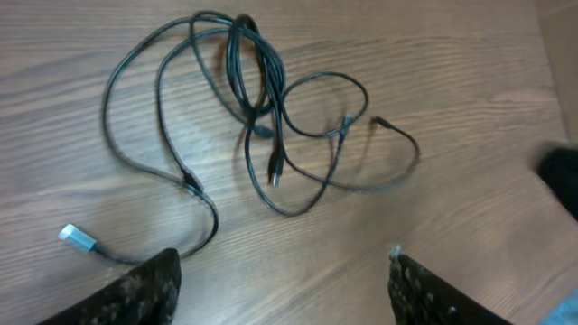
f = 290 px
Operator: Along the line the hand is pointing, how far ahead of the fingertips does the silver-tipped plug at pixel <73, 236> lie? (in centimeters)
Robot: 12.9 centimeters.
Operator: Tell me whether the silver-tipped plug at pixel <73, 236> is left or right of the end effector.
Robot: Left.
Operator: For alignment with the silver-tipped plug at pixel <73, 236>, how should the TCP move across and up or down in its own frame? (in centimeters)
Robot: 18.9 centimeters to the left, 9.7 centimeters down.
